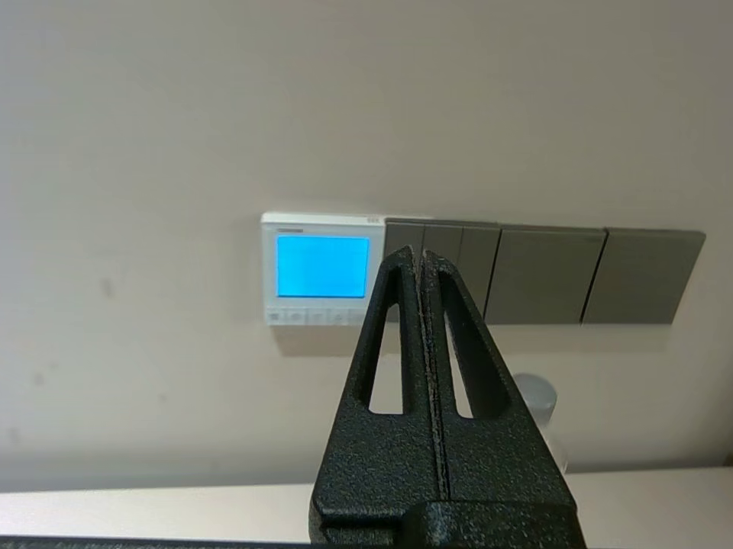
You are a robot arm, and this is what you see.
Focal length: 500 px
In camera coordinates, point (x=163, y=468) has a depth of 47.3 centimetres.
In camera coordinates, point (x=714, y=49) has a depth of 32.1 centimetres.
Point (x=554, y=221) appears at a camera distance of 37.2 centimetres.
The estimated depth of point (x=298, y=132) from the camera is 33.0 centimetres.
